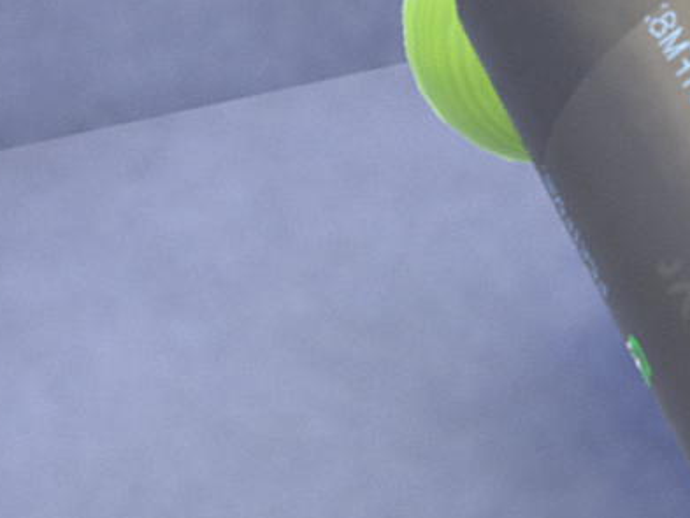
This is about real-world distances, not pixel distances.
| distance between pixel (538, 313) and pixel (559, 476) | 5.5 centimeters |
| shallower of pixel (559, 476) and pixel (209, 130) | pixel (559, 476) |
| real distance pixel (55, 122) to pixel (297, 30) | 7.3 centimeters |
| lens-to-pixel (538, 313) distance | 44.8 centimeters |
| pixel (79, 492) depth (from camera) | 40.3 centimeters |
| d(pixel (79, 492), pixel (209, 130)) | 13.8 centimeters |
